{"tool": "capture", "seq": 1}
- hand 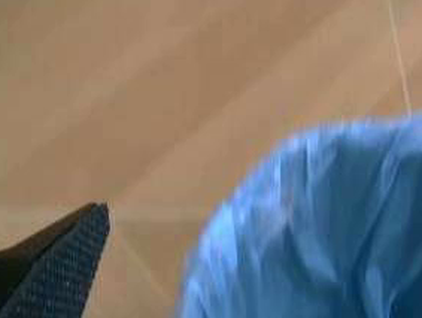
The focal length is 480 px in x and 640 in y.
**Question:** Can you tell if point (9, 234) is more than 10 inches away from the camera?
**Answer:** Yes.

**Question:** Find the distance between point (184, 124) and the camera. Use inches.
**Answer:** About 26.7 inches.

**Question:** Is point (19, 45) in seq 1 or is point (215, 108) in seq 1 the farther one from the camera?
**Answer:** Point (19, 45) in seq 1.

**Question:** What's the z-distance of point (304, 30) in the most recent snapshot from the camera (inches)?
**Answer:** About 30.0 inches.

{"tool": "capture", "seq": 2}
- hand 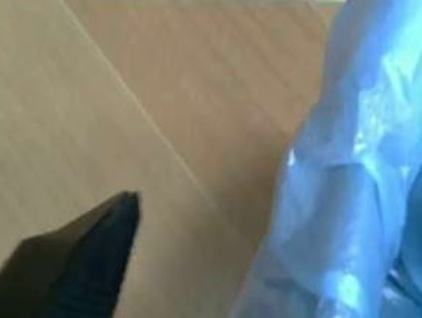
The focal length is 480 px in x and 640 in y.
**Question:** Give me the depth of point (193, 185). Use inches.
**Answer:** About 13.3 inches.

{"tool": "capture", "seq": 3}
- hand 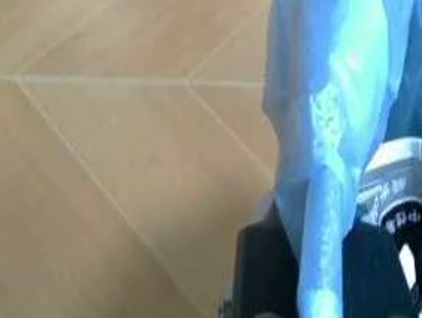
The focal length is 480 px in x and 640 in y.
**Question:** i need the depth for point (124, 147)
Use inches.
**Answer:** About 22.0 inches.

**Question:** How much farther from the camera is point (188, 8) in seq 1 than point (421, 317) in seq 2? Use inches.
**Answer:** 20.8 inches.

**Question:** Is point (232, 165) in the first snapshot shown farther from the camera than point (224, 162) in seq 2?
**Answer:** Yes.

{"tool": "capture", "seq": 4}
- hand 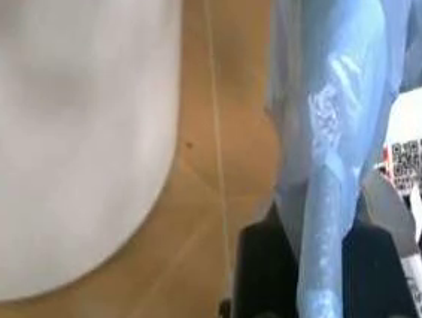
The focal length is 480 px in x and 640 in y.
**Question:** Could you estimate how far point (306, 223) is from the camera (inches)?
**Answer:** About 4.0 inches.

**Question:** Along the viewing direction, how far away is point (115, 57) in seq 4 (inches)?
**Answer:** About 14.3 inches.

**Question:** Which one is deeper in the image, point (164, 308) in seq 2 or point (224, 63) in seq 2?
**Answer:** Point (224, 63) in seq 2.

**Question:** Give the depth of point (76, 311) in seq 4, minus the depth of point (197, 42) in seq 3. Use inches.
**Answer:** -5.4 inches.

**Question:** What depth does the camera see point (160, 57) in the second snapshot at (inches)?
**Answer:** About 14.4 inches.

